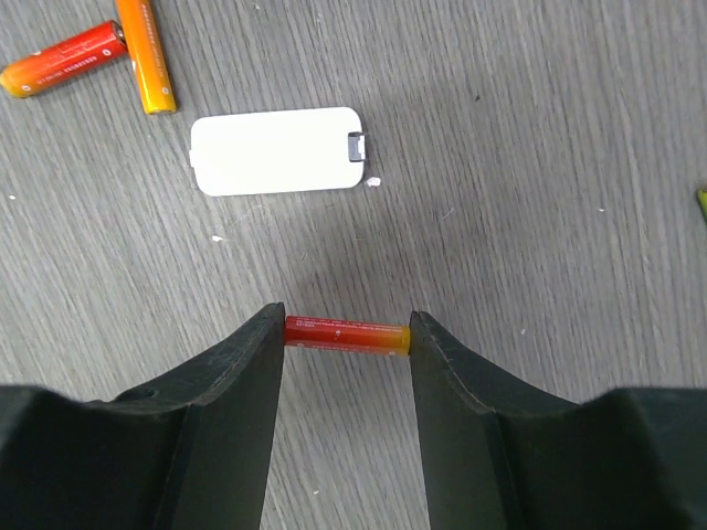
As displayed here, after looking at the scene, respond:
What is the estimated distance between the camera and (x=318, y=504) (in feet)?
0.611

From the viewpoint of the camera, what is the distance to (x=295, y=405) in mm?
176

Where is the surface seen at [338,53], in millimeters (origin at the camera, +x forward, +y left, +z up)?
(146, 6, 72)

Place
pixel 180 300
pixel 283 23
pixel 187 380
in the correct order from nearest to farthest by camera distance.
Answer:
pixel 187 380
pixel 283 23
pixel 180 300

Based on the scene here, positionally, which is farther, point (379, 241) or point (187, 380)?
point (379, 241)

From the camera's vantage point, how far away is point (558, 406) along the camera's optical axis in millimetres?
69

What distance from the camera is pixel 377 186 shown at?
0.509ft

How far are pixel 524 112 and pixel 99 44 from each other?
14.3 centimetres

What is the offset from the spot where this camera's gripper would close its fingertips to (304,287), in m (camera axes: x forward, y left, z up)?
(0.015, 0.016, 0.009)

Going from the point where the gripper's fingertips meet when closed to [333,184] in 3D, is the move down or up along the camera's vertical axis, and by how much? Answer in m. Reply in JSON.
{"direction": "up", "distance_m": 0.046}

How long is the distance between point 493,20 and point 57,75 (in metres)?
0.146

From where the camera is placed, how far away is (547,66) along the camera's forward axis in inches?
5.71

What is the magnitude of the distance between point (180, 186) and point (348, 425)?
0.114m

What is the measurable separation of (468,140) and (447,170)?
1.2 cm

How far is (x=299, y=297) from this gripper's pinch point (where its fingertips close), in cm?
2.5

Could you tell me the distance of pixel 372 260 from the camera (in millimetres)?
161

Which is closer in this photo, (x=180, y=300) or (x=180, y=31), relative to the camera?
(x=180, y=31)

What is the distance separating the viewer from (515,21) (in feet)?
0.466

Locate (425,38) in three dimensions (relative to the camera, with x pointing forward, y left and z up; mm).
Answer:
(144, -24, 76)

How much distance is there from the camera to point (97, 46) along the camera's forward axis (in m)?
0.139

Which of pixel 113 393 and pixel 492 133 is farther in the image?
pixel 113 393

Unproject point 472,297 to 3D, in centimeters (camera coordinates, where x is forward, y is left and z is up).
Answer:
(16.4, -4.4, -1.2)

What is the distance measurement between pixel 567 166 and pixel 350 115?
0.078m

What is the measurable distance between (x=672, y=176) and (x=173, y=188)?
17.9 centimetres

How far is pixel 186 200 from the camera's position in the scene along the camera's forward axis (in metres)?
0.158

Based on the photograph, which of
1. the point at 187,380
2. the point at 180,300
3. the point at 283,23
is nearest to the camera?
the point at 187,380

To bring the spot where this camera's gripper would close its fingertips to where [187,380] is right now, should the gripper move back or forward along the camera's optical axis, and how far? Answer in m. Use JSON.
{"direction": "back", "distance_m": 0.067}
